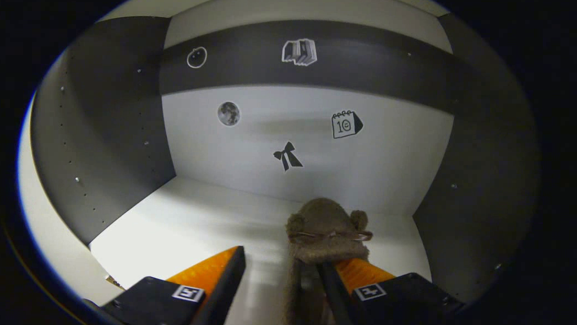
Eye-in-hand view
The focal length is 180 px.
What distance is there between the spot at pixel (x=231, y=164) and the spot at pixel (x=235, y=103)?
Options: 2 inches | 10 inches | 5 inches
5 inches
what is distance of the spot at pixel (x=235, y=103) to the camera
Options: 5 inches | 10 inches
10 inches
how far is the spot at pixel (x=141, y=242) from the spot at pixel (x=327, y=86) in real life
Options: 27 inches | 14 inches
14 inches
